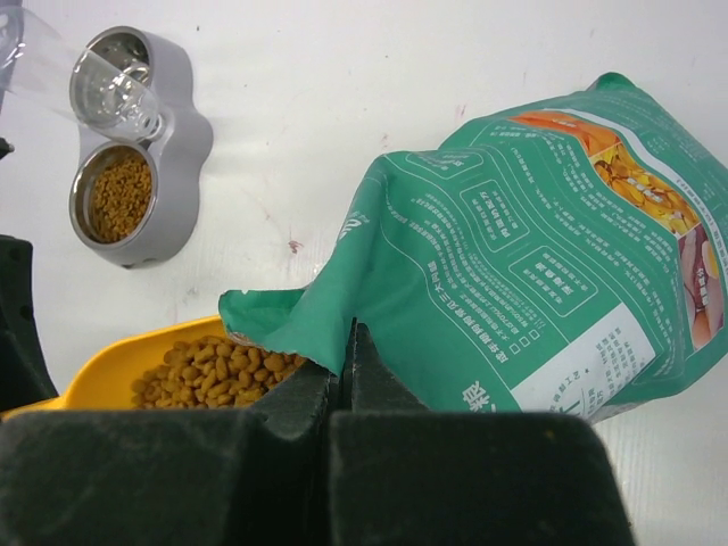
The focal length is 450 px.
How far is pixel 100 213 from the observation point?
552mm

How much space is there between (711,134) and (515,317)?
0.339 m

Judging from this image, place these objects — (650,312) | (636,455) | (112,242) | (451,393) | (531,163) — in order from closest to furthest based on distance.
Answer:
(451,393), (650,312), (531,163), (636,455), (112,242)

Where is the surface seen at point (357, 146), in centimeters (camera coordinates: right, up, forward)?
(-1.0, 14.1, 48.6)

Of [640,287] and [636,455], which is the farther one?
[636,455]

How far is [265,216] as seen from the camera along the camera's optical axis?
510 millimetres

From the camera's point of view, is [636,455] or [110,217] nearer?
[636,455]

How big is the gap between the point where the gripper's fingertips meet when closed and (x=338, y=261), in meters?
0.025

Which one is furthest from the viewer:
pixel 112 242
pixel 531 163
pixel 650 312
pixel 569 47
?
pixel 112 242

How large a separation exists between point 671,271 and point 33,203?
763 mm

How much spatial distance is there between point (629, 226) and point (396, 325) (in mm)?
134

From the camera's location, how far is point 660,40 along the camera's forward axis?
0.405 meters

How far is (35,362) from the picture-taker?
0.718ft

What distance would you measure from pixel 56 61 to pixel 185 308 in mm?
273

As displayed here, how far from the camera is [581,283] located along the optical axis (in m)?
0.198

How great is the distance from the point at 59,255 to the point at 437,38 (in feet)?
1.841

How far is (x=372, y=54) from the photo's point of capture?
0.495m

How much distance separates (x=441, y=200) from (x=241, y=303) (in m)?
0.096

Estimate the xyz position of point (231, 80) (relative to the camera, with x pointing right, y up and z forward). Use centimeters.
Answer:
(-16.9, 24.3, 55.2)

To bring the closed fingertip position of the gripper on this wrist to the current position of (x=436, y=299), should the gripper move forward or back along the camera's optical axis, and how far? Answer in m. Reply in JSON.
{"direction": "forward", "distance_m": 0.031}

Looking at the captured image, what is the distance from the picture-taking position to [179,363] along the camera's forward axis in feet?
0.649

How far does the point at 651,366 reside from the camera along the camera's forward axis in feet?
0.669

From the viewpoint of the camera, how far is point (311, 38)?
524 millimetres

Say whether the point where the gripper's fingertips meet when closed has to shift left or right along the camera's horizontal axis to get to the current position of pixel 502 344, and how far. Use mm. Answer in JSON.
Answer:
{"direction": "right", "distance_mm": 60}

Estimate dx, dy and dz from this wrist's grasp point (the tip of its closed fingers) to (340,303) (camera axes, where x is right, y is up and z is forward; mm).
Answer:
(-2, 12, -19)

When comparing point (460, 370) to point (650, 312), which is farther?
point (650, 312)

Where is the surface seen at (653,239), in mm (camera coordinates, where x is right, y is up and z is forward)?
(139, 18, 215)
